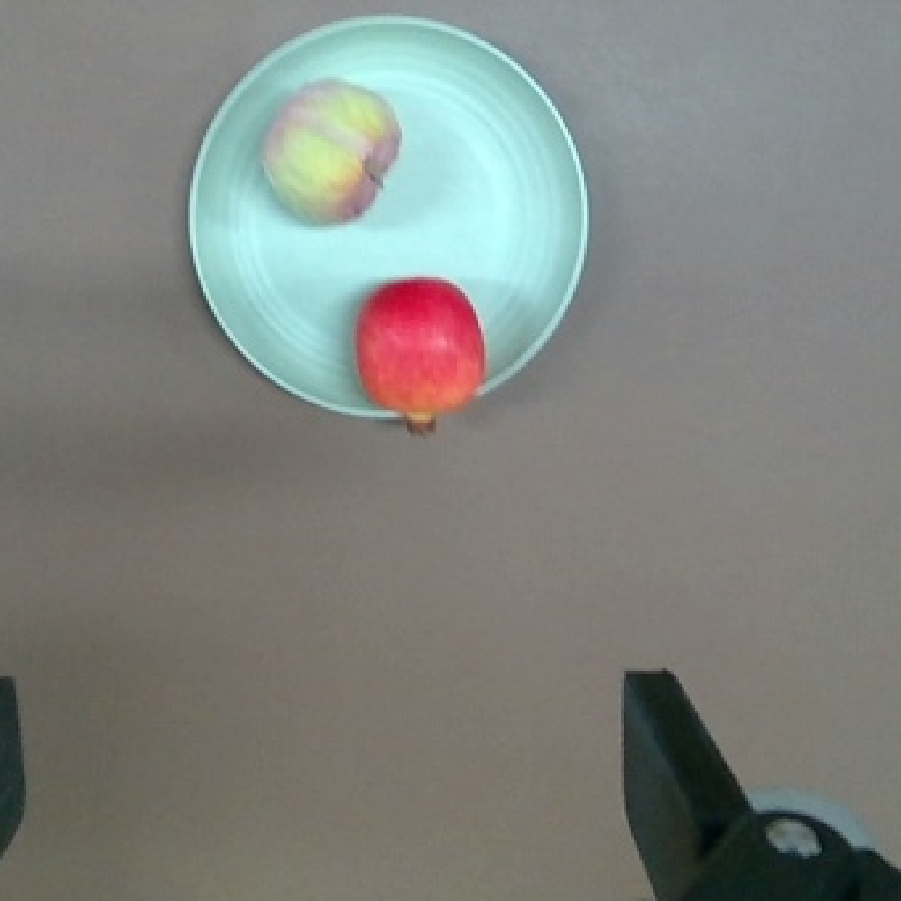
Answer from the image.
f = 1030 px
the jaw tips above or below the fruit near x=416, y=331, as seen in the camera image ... Below.
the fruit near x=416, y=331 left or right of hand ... Right.
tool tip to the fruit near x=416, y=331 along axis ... 15 inches.
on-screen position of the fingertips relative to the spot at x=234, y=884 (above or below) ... Above.
